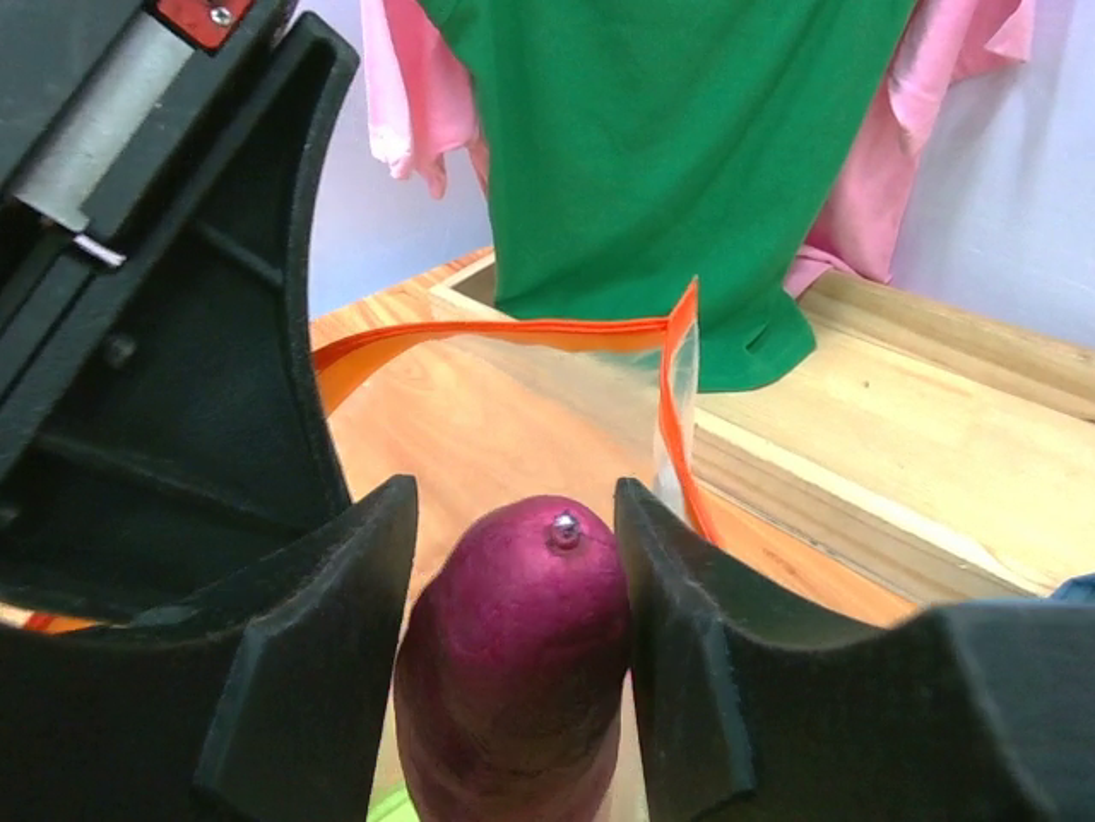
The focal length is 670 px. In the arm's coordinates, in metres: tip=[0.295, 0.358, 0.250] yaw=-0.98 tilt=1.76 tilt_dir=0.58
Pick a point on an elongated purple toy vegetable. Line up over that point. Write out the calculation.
Elongated purple toy vegetable: at (515, 670)
Where the gripper would land: below the picture
Error right in the picture ≈ 0.004 m
Error up in the picture ≈ -0.052 m (as if seen from straight overhead; perspective puts the point's pixel above the landing spot)
Picture right, in the arm's axes = (cos(yaw), sin(yaw)) = (cos(-0.98), sin(-0.98)) = (0.557, -0.830)
Picture up, in the arm's axes = (-sin(yaw), cos(yaw)) = (0.830, 0.557)
Move = error right × picture right + error up × picture up = 0.004 × (0.557, -0.830) + (-0.052) × (0.830, 0.557) = (-0.041, -0.032) m
Goal = tip + move = (0.295, 0.358) + (-0.041, -0.032) = (0.254, 0.326) m
Length of the move = √((-0.041)² + (-0.032)²) = 0.052 m
Already lined up (within 0.02 m)? 0.052 ≥ 0.02, so no
